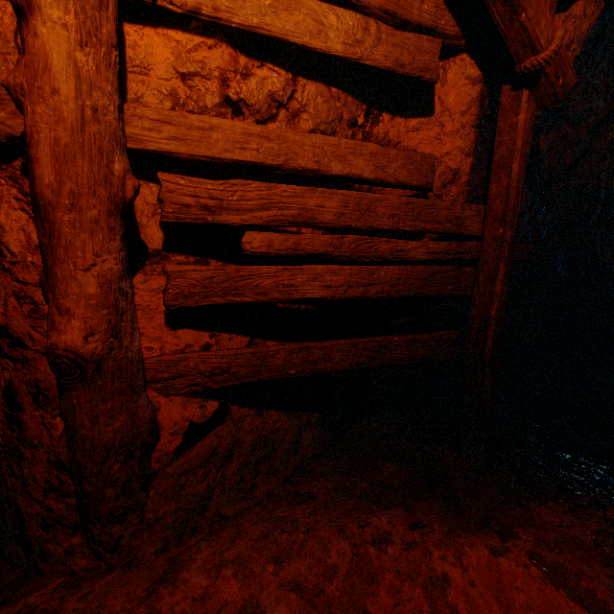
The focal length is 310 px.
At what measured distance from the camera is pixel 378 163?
2.05 m

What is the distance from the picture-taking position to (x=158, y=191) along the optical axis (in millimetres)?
1799

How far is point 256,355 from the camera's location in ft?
6.49

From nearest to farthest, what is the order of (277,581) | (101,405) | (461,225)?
(101,405), (277,581), (461,225)

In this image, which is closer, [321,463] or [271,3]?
[271,3]

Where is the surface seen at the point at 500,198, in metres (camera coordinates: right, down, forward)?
(1.41, -0.79, 2.23)

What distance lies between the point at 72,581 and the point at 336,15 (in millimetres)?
3324

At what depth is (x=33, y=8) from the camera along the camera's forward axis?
111 cm

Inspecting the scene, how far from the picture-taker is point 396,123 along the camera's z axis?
240cm

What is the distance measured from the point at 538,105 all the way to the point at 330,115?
142 centimetres

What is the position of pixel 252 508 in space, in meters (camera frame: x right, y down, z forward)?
(-0.35, 1.31, 1.99)

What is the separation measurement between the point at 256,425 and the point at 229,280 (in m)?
1.13

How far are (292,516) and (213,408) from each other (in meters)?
0.84

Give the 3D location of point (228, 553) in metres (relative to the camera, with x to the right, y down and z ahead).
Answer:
(-0.42, 1.33, 1.66)

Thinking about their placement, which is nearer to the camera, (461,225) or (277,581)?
(277,581)

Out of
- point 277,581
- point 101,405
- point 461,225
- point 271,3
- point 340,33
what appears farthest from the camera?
point 461,225

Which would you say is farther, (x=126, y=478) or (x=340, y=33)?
(x=340, y=33)

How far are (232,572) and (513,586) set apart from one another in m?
1.37

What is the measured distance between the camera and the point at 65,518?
1.56m

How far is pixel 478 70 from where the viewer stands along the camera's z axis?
2246 mm

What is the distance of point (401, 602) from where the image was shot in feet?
4.88

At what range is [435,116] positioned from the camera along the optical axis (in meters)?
2.41

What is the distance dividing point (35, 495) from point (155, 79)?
2.29 m
